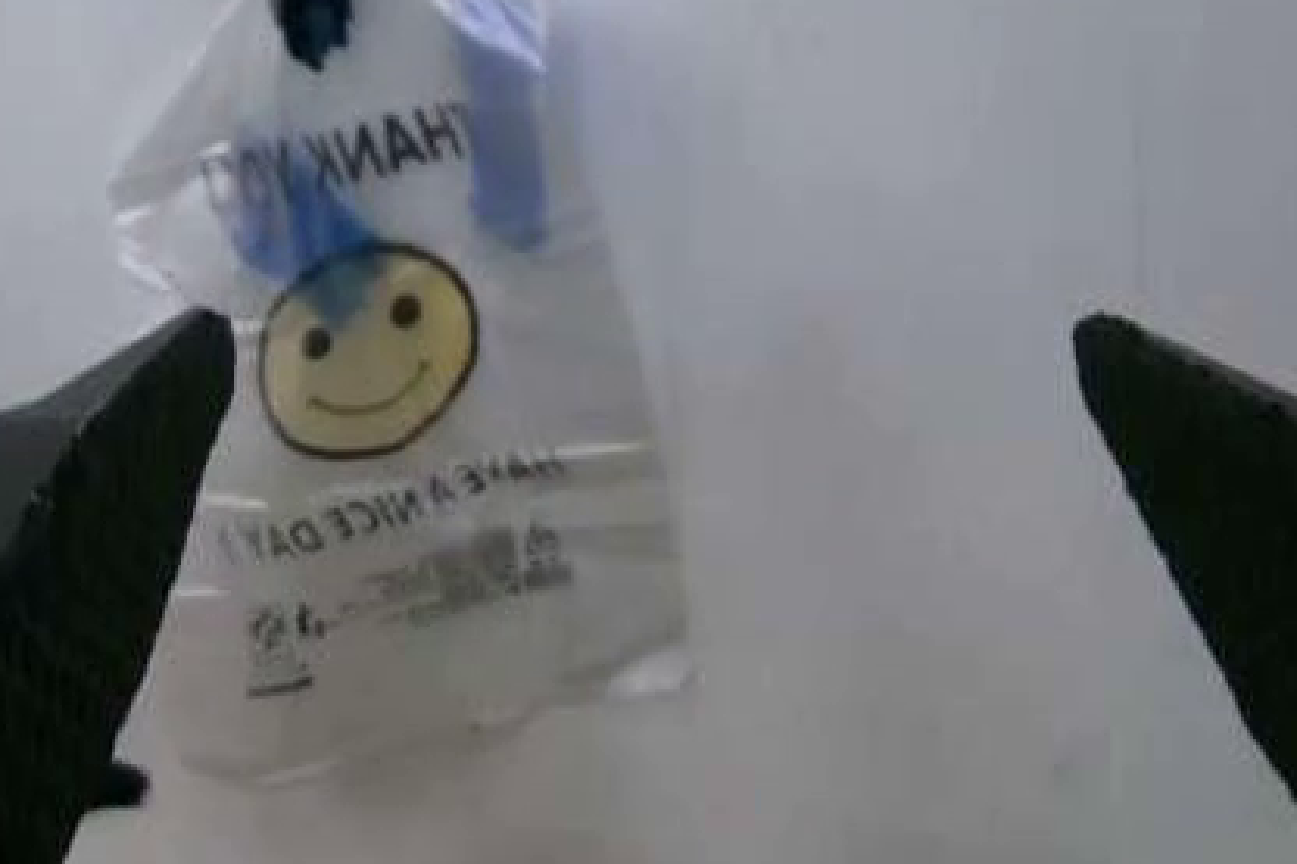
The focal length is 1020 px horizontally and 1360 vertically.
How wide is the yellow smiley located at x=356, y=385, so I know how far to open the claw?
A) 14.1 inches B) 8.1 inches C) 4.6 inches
C
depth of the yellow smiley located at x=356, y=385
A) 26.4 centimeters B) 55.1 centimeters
B
